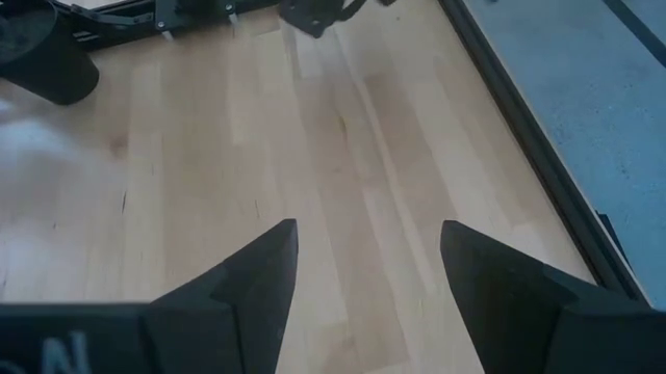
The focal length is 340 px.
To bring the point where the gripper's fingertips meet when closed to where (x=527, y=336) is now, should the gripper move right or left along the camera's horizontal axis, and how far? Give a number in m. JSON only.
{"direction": "right", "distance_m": 0.029}

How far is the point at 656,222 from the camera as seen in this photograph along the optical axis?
1.206m

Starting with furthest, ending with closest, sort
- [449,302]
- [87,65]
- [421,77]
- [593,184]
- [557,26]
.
[557,26], [593,184], [87,65], [421,77], [449,302]

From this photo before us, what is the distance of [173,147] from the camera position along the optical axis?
1.461ft

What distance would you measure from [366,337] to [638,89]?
181.3cm

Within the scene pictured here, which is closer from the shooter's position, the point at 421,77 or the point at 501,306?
the point at 501,306

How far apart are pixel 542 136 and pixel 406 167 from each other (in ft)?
0.523

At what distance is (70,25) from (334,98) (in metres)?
0.413

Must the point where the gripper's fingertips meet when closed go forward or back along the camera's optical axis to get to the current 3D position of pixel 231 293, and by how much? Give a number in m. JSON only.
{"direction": "back", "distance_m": 0.042}

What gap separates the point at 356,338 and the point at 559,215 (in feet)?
0.822

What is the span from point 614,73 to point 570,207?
1.637 meters

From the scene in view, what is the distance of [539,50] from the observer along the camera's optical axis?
1.607m

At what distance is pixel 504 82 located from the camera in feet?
1.391

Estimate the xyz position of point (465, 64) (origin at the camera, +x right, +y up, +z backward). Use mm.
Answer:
(181, 166, -457)

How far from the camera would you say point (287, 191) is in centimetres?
40.0

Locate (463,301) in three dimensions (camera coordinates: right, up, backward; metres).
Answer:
(0.036, -0.032, -0.092)

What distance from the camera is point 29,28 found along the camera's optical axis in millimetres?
438

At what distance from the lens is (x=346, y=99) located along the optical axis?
450 mm

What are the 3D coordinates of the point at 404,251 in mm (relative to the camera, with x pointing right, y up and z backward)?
(76, -70, -358)

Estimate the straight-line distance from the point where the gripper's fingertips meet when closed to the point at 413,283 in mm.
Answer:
258

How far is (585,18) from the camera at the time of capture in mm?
1671

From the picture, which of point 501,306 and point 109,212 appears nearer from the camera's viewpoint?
point 501,306

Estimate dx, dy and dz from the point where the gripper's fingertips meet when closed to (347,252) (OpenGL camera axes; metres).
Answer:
(0.005, -0.053, -0.254)

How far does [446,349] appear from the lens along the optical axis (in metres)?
0.314

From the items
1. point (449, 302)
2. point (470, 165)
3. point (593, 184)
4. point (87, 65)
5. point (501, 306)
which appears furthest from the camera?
point (593, 184)

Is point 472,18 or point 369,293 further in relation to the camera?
point 472,18

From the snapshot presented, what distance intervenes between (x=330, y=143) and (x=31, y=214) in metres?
0.388
